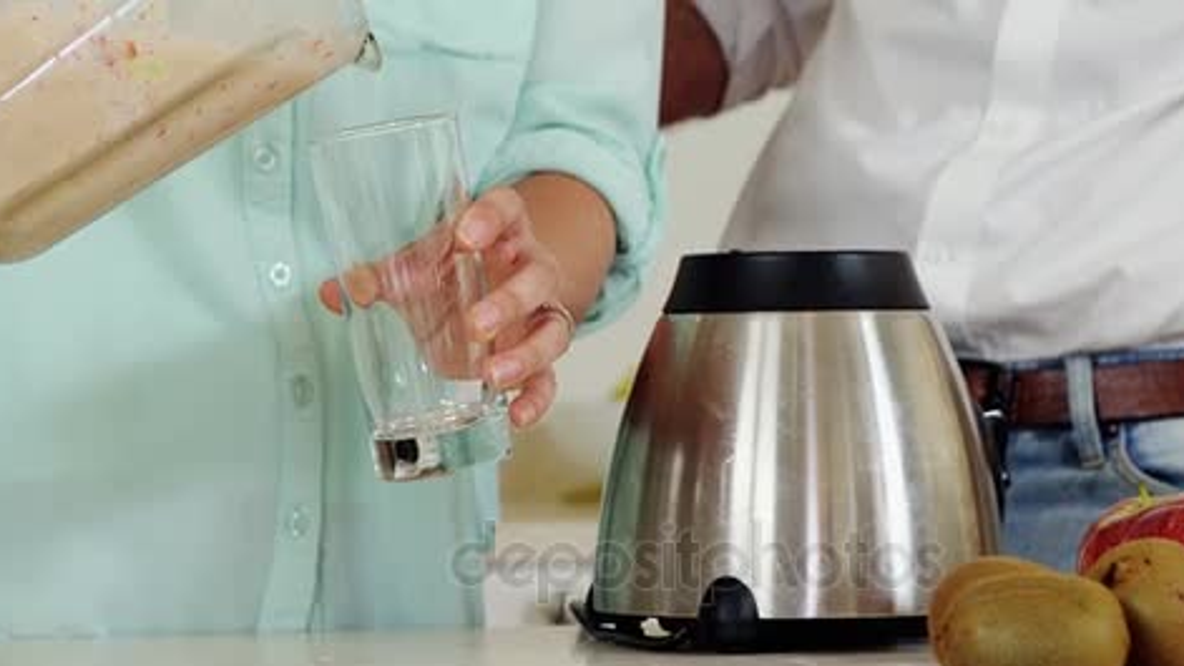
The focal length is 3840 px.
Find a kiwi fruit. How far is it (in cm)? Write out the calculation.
Pixel: (1031, 639)
Endpoints: (933, 639), (1129, 639)
Size in pixels = 1129 - 933 = 196 px
Physical size ≈ 6.8 cm
Depth = focal length * physical size / size in pixels = 3840 * 6.8 / 196 = 133.2 cm
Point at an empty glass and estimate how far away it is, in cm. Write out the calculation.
Pixel: (408, 295)
Endpoints: (378, 124), (443, 473)
Size in pixels = sqrt((443 - 378)^2 + (473 - 124)^2) = 355 px
Physical size ≈ 13.4 cm
Depth = focal length * physical size / size in pixels = 3840 * 13.4 / 355 = 144.9 cm
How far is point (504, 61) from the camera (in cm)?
169.1
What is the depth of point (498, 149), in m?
1.71
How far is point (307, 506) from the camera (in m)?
1.66
